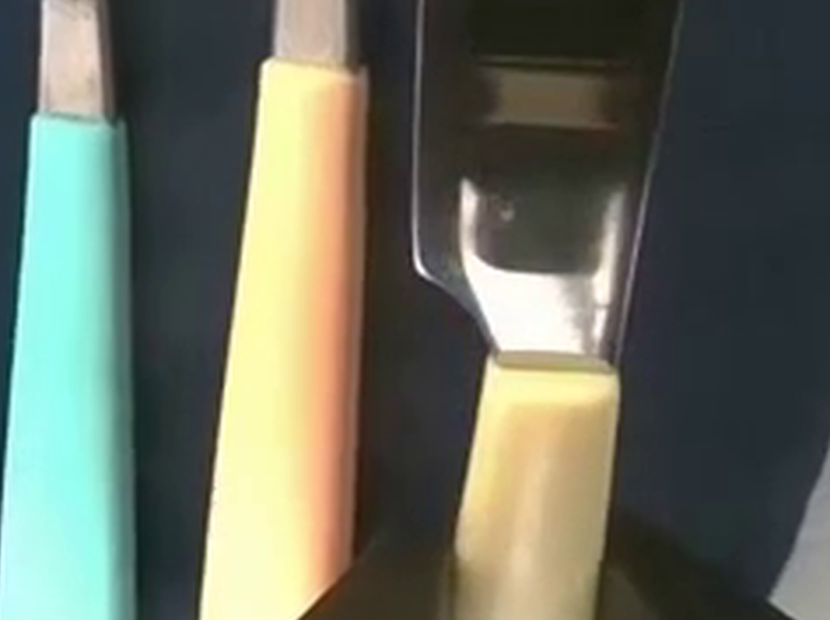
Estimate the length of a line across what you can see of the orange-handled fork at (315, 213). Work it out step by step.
Actual size: about 1.2 cm
Edges: (248, 209), (367, 217)
Apparent size = sqrt((367 - 248)^2 + (217 - 209)^2) = 119 px
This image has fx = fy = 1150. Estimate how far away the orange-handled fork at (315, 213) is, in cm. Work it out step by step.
Distance from the camera = focal length * actual size / apparent size = 1150 * 1.2 / 119 = 11.6 cm
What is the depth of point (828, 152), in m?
0.099
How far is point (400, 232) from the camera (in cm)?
11.8
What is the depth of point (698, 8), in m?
0.097
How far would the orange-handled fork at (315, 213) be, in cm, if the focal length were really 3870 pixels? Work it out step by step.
Distance from the camera = focal length * actual size / apparent size = 3870 * 1.2 / 119 = 39.0 cm
